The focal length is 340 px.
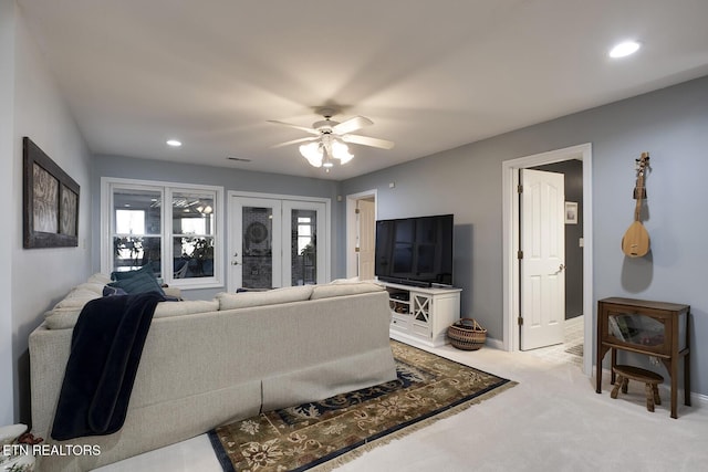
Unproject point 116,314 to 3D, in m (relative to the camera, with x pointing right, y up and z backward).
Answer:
(-1.28, -0.42, -1.83)

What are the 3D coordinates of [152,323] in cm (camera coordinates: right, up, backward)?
(-115, -50, -194)

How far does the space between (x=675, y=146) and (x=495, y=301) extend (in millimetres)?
2069

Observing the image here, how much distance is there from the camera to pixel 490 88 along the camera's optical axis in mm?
2619

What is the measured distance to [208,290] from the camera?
527 centimetres

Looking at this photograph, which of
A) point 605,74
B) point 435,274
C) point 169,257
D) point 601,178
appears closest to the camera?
point 605,74

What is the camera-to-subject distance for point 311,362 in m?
2.54

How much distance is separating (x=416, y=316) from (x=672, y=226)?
249 cm

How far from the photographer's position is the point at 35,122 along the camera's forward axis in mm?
1991

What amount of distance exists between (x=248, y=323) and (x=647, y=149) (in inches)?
131

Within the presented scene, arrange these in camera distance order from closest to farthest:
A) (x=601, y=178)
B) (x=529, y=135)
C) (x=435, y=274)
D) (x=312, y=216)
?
(x=601, y=178) < (x=529, y=135) < (x=435, y=274) < (x=312, y=216)

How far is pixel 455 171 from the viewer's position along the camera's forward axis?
14.1 ft

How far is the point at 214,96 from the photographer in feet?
9.02

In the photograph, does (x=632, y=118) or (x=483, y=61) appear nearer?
(x=483, y=61)

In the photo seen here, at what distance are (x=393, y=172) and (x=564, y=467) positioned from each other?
13.6ft

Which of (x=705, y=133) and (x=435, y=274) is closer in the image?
(x=705, y=133)

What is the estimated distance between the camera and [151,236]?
4906mm

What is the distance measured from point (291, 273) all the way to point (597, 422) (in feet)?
15.5

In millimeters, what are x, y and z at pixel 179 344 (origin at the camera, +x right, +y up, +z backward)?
(-1033, -643, -2018)

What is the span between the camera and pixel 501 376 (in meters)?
3.00

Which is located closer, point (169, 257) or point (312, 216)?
point (169, 257)

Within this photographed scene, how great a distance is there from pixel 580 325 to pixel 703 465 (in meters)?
3.32

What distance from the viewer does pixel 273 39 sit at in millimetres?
1969
